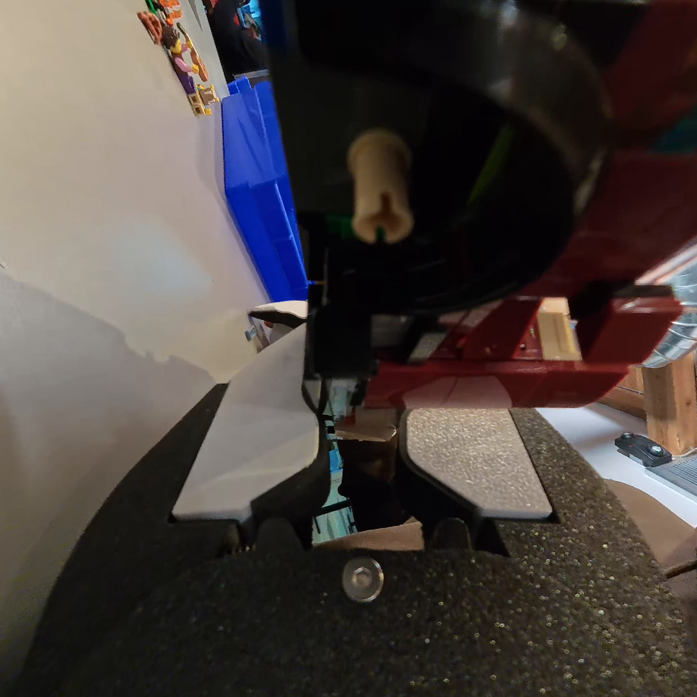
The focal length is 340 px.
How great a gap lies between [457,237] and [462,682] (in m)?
0.060

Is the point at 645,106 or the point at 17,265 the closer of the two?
the point at 645,106

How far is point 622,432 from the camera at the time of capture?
258.6 cm

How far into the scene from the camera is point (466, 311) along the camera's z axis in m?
0.061

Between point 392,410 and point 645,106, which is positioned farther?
point 392,410

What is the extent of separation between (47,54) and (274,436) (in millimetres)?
149

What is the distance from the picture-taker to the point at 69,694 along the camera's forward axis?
0.136ft

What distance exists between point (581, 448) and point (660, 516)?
283.4cm

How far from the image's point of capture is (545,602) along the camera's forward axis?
4.6 centimetres

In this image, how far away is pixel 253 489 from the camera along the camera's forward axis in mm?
67

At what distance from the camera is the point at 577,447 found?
8.531 feet

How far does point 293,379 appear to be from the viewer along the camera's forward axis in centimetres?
9.6

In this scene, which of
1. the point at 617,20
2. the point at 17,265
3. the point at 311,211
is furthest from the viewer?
the point at 17,265

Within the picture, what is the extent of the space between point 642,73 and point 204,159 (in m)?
0.330

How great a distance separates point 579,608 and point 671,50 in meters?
0.069

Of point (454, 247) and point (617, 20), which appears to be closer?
point (617, 20)

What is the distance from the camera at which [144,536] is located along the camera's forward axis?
60 millimetres

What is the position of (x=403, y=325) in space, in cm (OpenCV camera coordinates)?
(1.1, -0.5, 6.7)

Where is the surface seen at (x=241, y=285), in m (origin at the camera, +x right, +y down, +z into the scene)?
(-0.092, -0.055, 0.300)

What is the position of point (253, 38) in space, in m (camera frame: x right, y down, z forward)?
(-0.466, -1.530, 1.696)

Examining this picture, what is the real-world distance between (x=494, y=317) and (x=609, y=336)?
0.023 m

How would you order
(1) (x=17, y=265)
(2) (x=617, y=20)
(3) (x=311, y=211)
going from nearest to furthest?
(2) (x=617, y=20), (3) (x=311, y=211), (1) (x=17, y=265)

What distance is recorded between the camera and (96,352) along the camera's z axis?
0.101 m
